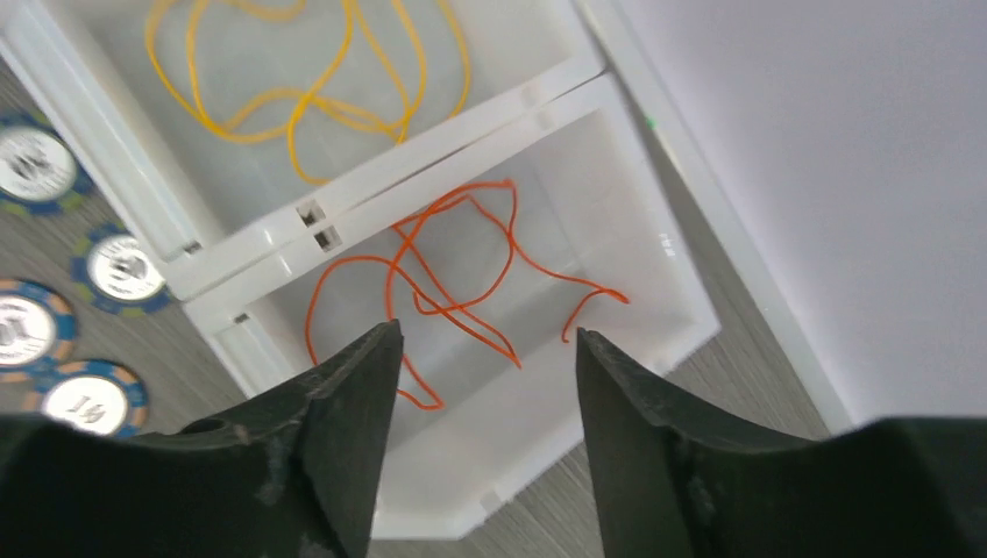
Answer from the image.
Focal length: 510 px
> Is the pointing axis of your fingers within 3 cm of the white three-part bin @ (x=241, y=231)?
nope
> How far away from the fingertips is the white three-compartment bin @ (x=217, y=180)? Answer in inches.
roughly 5.8 in
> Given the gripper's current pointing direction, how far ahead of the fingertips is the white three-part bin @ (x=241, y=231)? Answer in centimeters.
roughly 3.3 cm
